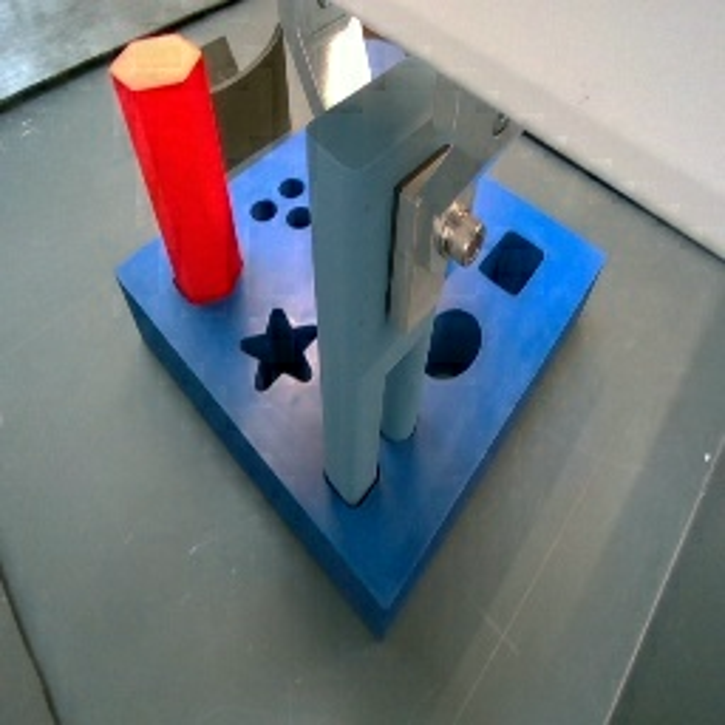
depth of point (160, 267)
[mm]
281 mm
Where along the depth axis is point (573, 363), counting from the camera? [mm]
312 mm
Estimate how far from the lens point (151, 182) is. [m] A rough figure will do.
0.22 m
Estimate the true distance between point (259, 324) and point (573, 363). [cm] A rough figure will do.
22 cm
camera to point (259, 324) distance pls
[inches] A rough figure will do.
10 in
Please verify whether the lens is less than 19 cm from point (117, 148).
no
